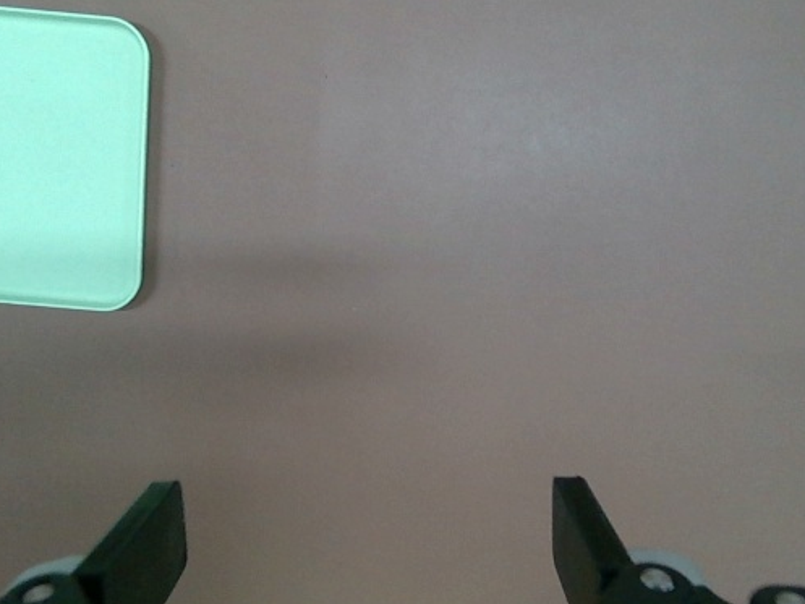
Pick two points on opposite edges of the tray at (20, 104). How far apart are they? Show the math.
True size ≈ 26.6 cm
Edges: (9, 302), (20, 10)
Size in pixels = √((20 - 9)² + (302 - 10)²) = 292 px
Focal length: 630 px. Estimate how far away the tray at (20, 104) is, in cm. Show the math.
Distance from the camera = focal length × true size / size in pixels = 630 × 26.6 / 292 = 57.4 cm
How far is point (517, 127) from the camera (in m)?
0.575
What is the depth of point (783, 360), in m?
0.605
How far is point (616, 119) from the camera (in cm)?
57.5
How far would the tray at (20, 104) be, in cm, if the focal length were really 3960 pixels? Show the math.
Distance from the camera = focal length × true size / size in pixels = 3960 × 26.6 / 292 = 360.7 cm
